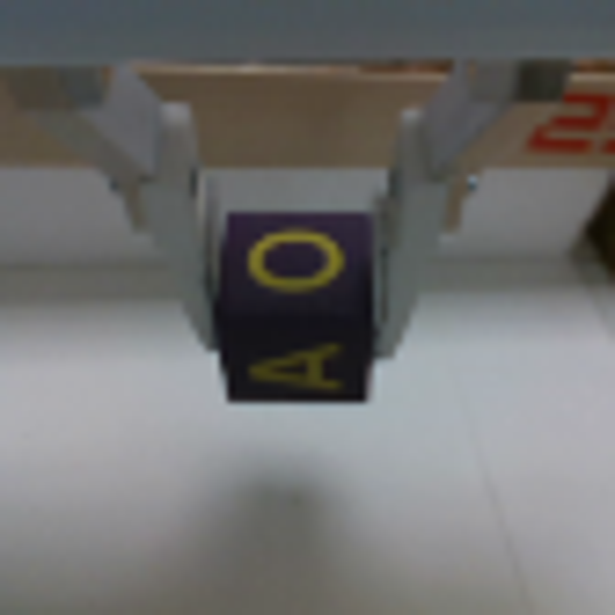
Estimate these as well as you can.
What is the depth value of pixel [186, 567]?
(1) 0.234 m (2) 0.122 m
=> 1
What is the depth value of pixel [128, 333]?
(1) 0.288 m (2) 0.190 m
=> 1
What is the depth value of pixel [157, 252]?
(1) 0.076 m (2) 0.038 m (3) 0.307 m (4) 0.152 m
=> 3
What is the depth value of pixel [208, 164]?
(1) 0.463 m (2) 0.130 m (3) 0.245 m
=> 3
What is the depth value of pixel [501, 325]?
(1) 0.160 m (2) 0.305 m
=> 2
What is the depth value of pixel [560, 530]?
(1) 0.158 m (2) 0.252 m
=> 2
